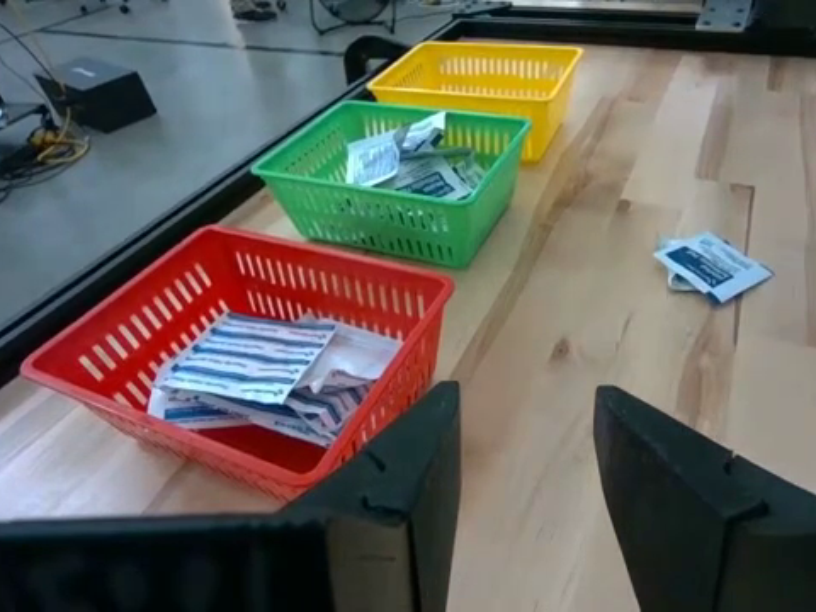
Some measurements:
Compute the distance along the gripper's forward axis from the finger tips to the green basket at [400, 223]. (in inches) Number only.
9.0
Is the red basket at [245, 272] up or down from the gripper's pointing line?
down
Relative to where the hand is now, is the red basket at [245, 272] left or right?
left
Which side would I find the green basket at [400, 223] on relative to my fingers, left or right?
left
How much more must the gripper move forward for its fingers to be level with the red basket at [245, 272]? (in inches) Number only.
7.5
